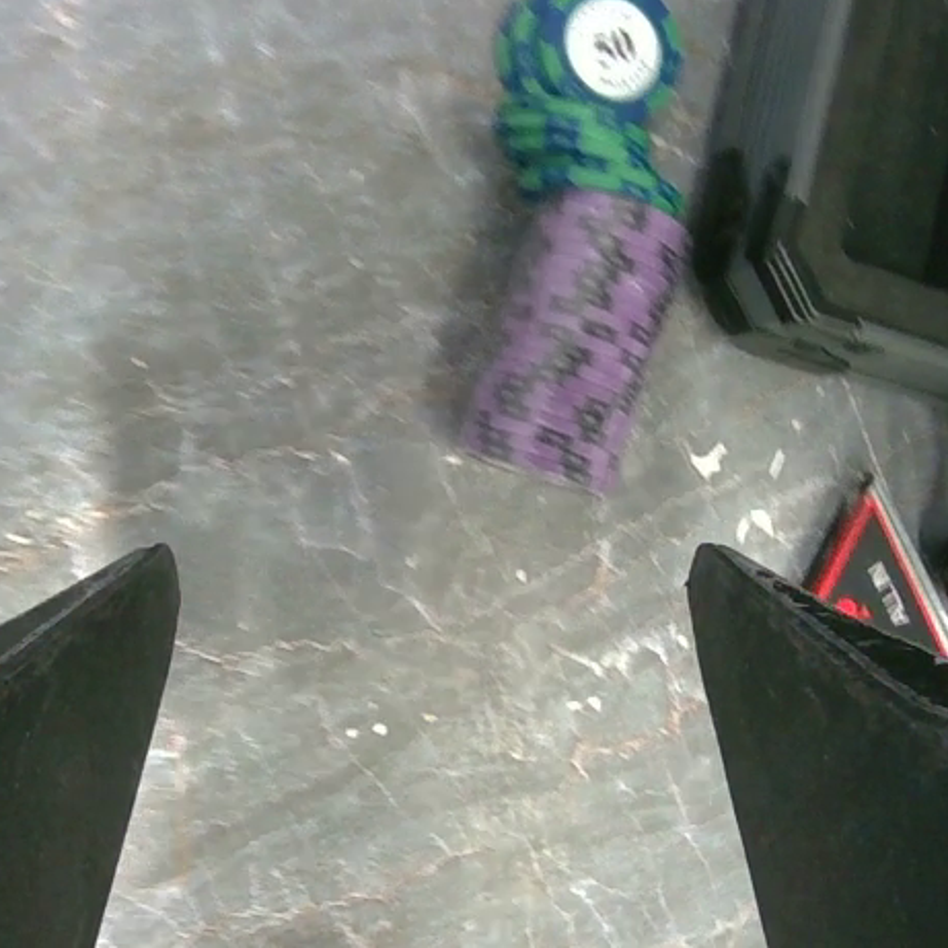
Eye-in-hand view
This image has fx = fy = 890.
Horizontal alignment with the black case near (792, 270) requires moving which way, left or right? Right
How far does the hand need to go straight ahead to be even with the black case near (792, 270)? 81mm
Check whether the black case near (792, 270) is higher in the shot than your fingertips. Yes
